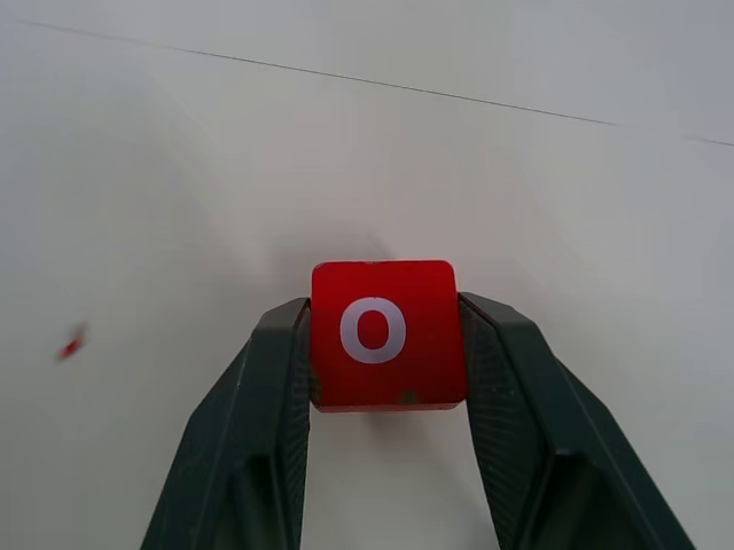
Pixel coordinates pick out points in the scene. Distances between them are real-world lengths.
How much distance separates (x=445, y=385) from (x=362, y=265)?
1.20 inches

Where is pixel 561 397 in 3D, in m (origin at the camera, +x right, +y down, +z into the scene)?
(0.028, 0.017, 0.063)

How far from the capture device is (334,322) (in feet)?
0.309

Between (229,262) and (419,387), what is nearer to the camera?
(419,387)

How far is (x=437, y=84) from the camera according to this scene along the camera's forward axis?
178mm

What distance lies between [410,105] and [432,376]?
0.390ft

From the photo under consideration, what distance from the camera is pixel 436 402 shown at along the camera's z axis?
0.289 feet

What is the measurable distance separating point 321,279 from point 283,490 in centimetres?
4.6

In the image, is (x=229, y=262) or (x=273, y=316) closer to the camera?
(x=273, y=316)

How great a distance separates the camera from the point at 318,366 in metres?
0.091

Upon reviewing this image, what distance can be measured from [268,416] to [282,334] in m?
0.016

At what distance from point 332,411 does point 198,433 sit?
0.039 m

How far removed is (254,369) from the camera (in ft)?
0.225

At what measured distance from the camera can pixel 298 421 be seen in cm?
7.0

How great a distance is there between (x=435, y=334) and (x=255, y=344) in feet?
0.123

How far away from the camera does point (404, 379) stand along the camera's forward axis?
8.9cm

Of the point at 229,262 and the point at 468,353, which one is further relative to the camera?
the point at 229,262

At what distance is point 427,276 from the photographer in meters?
0.098

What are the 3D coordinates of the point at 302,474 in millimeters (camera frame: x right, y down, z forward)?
(-10, 33, 75)

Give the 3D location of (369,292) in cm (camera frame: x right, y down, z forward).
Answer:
(0.2, 0.4, 9.6)

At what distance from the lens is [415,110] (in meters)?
0.172
